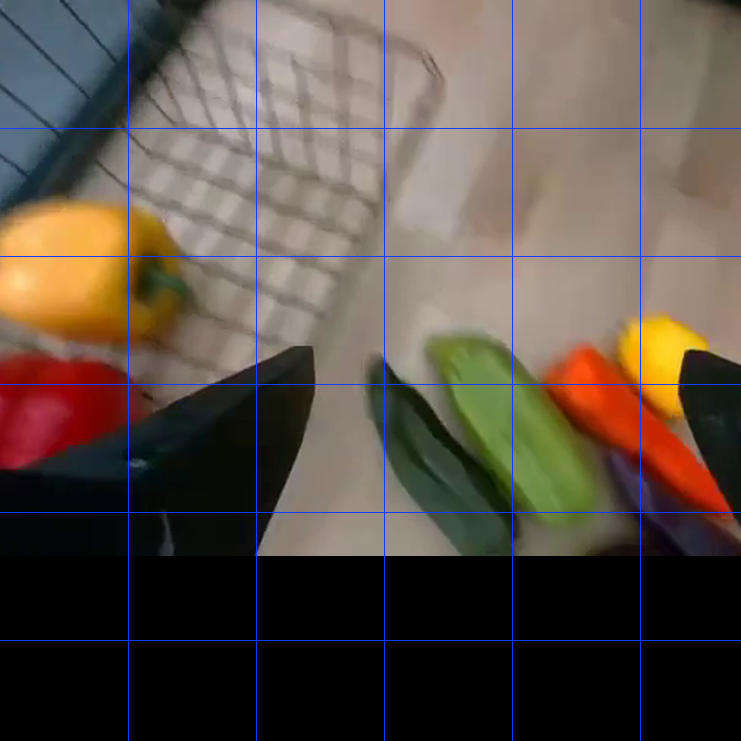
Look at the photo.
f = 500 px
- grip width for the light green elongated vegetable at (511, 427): 4.9 centimeters
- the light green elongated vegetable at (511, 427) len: 12.6 centimeters
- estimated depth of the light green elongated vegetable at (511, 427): 27.6 centimeters
